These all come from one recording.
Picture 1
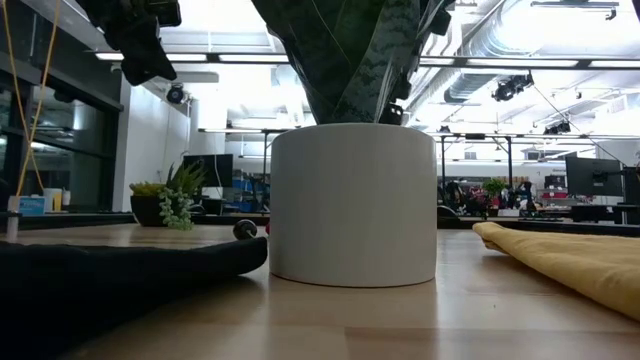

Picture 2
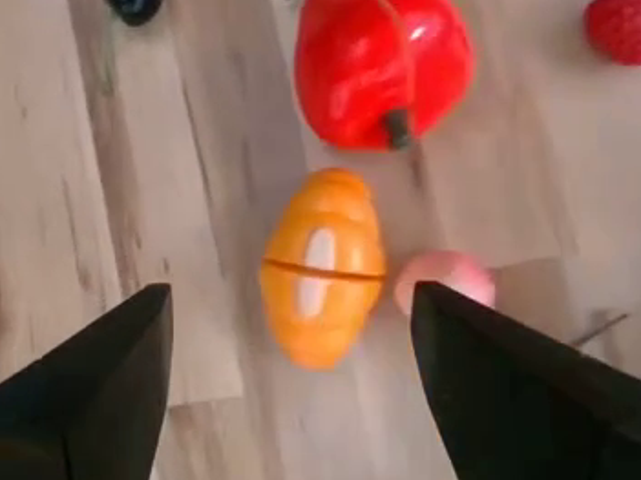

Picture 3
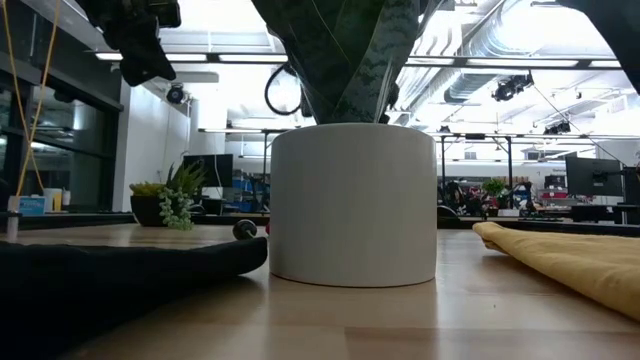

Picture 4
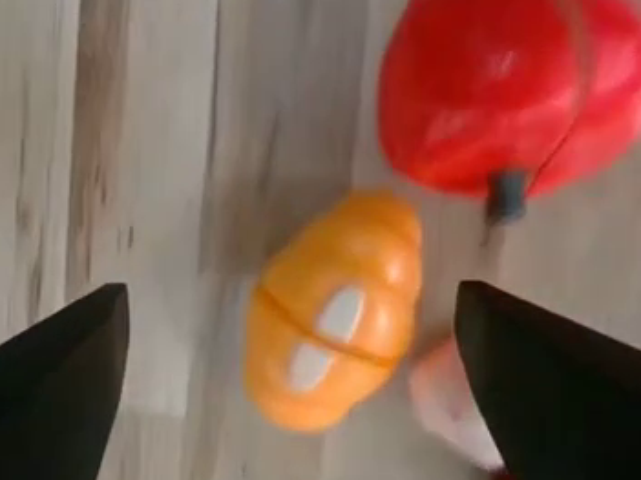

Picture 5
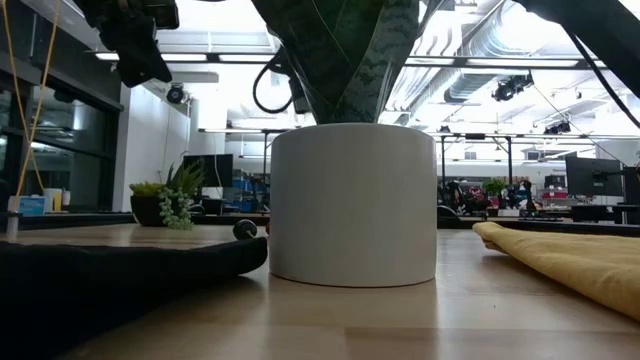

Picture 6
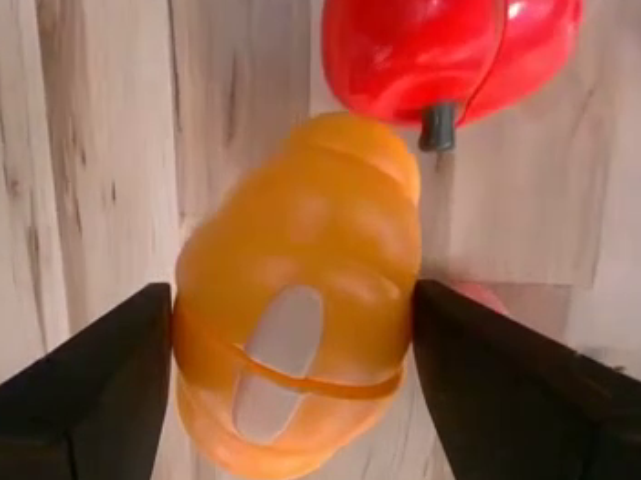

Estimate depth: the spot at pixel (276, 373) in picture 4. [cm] ~15.3 cm.
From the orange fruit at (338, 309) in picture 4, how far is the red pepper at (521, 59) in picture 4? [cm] ~6.9 cm.
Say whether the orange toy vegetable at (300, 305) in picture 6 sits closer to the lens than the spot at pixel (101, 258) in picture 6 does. Yes.
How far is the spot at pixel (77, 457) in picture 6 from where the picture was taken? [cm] ~5.9 cm.
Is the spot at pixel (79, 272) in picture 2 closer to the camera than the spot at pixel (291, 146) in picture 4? No.
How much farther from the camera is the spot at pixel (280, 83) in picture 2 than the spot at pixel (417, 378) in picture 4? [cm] 6.8 cm.
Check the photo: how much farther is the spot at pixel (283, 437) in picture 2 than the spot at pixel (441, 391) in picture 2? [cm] ~14.1 cm.
